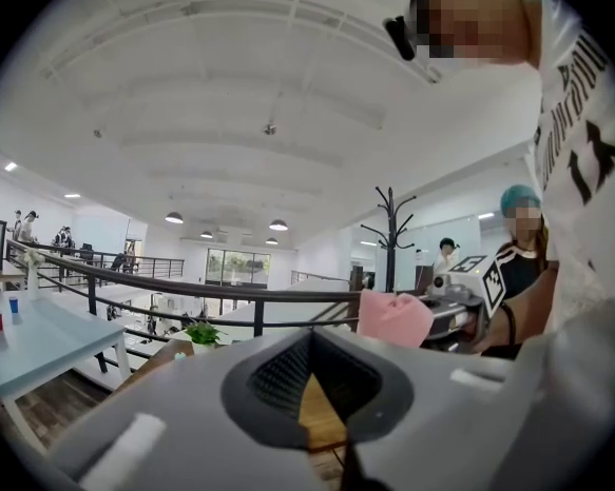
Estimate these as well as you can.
<question>So how far away from us is point (269, 154) in this picture, in centimeters?</question>
<answer>335</answer>
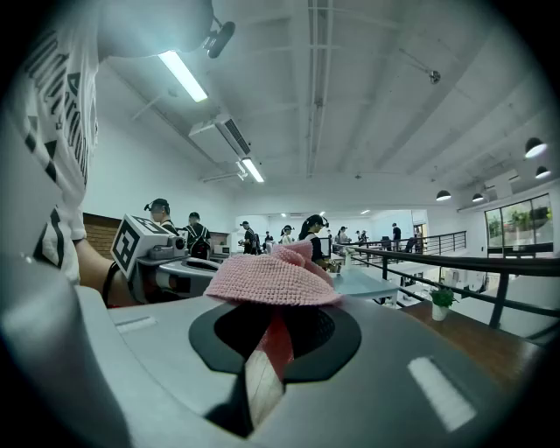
<question>So how far away from us is point (378, 214) in this picture, in centimeters?</question>
<answer>510</answer>
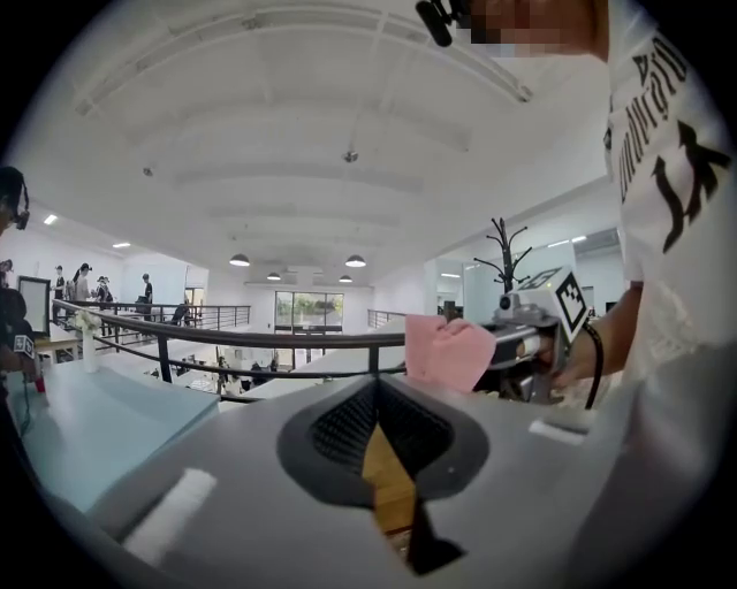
<question>So how far away from us is point (384, 230) in this picture, in centimeters?</question>
<answer>515</answer>
